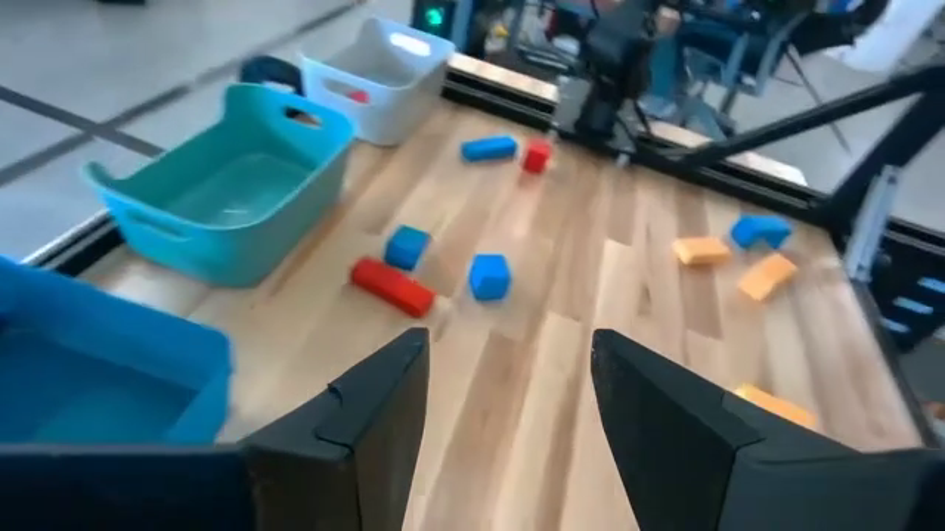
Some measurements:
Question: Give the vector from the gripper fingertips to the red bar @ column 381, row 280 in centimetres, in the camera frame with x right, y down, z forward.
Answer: (-9.1, -1.0, 30.4)

